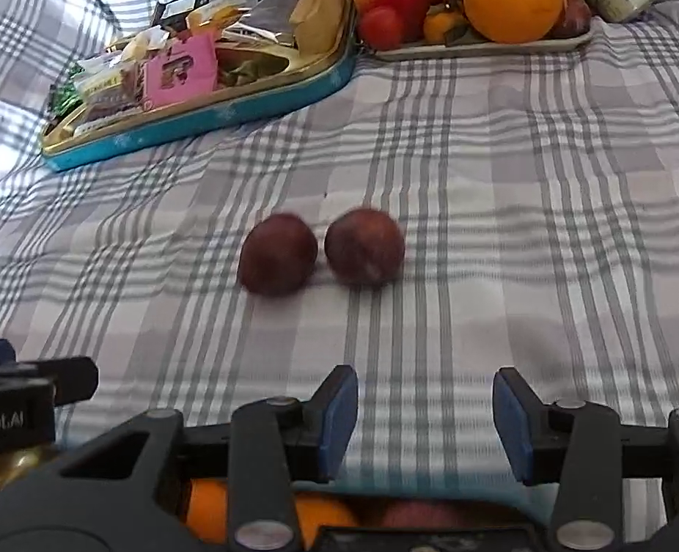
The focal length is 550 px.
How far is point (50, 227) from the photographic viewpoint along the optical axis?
0.391 meters

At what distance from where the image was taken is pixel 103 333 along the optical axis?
29.7cm

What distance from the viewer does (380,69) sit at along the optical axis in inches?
15.36

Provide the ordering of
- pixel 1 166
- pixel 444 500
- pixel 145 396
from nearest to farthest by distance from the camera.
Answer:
pixel 444 500 < pixel 145 396 < pixel 1 166

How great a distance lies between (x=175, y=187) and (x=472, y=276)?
0.220 meters

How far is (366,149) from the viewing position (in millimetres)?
342

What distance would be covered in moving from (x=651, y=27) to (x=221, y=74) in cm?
35.6

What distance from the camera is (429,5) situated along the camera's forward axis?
1.263ft

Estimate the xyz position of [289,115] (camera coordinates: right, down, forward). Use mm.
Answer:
(-37, -112, 374)

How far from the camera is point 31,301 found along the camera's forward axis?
0.336m

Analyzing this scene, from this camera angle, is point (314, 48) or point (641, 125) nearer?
point (641, 125)

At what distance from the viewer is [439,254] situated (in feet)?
0.867

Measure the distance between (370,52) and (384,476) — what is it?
33.5cm

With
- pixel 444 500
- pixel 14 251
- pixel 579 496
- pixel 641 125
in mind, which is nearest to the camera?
pixel 579 496

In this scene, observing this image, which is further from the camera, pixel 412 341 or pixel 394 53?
pixel 394 53

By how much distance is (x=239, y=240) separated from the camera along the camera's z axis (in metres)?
0.316

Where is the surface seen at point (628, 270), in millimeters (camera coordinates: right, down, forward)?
(130, -2, 223)

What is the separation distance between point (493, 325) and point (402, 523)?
9.5 cm

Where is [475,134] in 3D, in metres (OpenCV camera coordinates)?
(0.082, -0.086, 0.319)

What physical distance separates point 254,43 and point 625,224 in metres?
0.318

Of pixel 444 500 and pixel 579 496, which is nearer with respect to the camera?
pixel 579 496

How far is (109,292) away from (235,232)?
3.49 inches

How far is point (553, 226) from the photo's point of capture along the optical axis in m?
0.253
